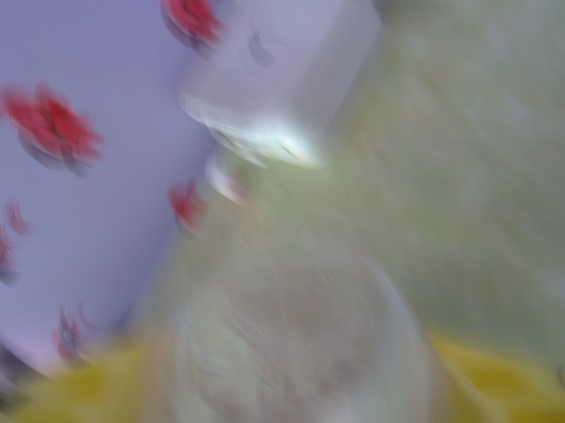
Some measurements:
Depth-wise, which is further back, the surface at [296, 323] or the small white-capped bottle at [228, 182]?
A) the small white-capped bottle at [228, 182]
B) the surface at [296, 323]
A
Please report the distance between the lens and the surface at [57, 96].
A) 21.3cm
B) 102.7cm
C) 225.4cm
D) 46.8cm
D
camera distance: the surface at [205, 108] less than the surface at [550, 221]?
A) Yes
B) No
B
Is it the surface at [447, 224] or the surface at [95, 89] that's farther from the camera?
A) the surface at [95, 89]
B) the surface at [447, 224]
A
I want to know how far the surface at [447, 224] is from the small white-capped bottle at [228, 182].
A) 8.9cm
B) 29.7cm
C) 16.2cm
B
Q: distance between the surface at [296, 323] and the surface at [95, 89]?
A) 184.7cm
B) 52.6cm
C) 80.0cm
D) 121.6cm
B
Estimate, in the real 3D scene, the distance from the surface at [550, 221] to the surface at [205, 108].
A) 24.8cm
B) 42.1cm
B
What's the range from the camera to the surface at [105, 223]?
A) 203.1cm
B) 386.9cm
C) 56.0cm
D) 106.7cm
C
